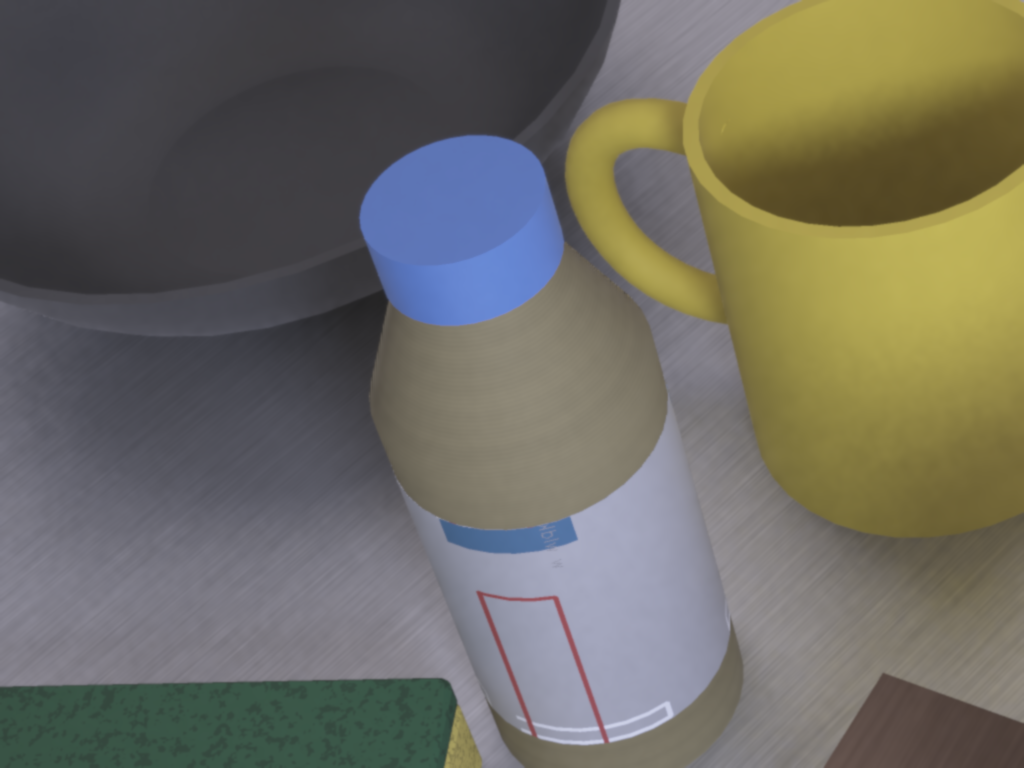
Looking at this photo, would you say the spot at pixel (993, 762) is nearer to the camera than the spot at pixel (258, 105)?
A: No
B: Yes

B

which one closer to camera, the bottle at (544, 468) or the spot at pixel (906, 15)?
A: the bottle at (544, 468)
B: the spot at pixel (906, 15)

A

From the bottle at (544, 468), how far is the mug at (853, 312)?
A: 7.6 centimetres
B: 13.8 centimetres
C: 25.2 centimetres

A

The mug at (853, 312): less than 100 centimetres from camera?
A: Yes
B: No

A

Find the depth of the spot at pixel (621, 634).
A: 67.7 centimetres
B: 107.8 centimetres
C: 42.5 centimetres
D: 26.7 centimetres

C

